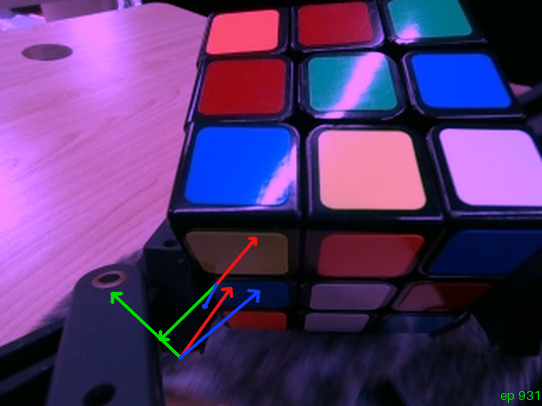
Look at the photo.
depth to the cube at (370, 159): 55 millimeters.
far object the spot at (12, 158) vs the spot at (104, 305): The spot at (12, 158).
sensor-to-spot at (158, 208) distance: 261 millimeters.
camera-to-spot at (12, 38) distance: 448 millimeters.
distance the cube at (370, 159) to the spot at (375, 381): 165 millimeters.
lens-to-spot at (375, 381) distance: 183 millimeters.
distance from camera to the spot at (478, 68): 60 millimeters.
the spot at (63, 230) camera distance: 239 millimeters.
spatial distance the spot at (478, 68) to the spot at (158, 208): 232 millimeters.
